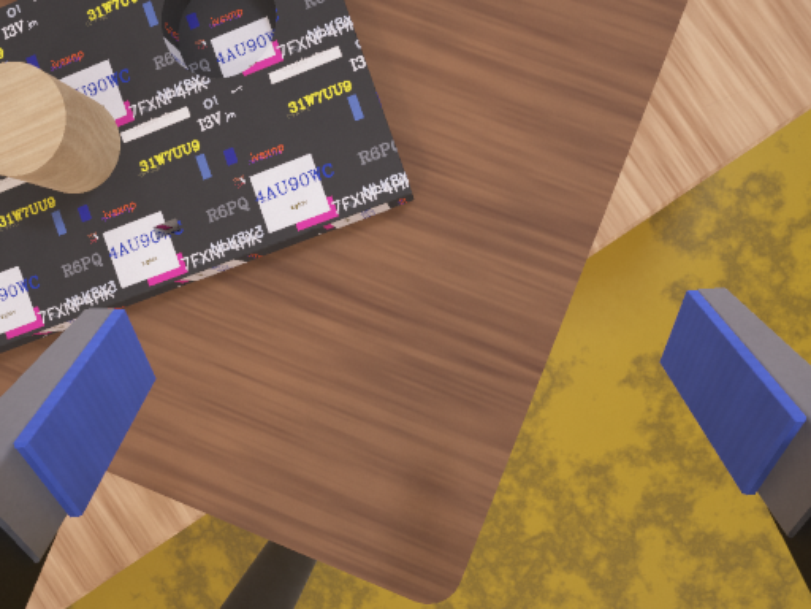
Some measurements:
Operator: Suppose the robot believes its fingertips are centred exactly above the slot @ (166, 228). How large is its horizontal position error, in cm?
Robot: 12 cm
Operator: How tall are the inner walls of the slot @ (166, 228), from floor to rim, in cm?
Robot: 1 cm
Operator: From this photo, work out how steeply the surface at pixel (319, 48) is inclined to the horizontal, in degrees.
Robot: 0°
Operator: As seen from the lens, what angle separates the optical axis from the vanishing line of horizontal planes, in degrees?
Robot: 86°
